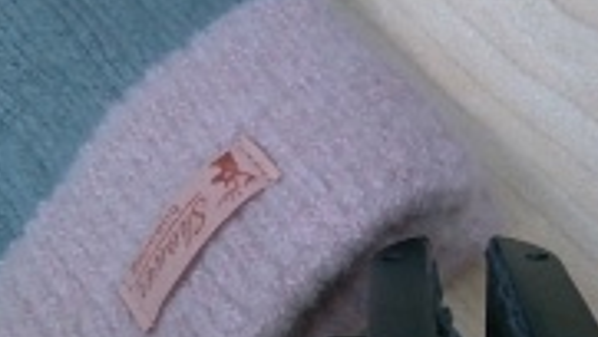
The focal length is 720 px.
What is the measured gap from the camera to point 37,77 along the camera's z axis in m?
0.15

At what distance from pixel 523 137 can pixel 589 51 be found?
0.075ft

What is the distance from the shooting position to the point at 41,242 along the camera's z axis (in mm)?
124

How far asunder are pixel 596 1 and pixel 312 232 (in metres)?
0.09

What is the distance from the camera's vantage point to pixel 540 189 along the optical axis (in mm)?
137

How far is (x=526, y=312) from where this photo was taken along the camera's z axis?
0.08m

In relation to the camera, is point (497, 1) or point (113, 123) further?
point (497, 1)

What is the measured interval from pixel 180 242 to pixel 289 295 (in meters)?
0.02

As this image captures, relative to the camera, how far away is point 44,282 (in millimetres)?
120

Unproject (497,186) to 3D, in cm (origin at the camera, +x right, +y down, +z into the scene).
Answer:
(3.9, 0.4, 13.9)

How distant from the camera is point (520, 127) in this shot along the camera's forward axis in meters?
0.14

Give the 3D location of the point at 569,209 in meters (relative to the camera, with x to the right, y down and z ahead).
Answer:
(0.053, 0.008, 0.134)

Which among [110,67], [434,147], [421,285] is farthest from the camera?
[110,67]

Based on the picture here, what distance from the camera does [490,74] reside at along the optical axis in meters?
0.15

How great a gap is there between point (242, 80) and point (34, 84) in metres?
0.06

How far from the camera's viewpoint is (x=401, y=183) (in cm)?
10.4

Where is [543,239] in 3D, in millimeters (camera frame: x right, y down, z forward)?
(47, 14, 134)

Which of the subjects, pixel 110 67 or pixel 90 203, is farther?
pixel 110 67

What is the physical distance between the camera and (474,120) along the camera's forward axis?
0.473ft

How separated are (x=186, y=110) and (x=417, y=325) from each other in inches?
2.25

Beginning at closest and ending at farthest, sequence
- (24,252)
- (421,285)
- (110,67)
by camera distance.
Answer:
(421,285) → (24,252) → (110,67)
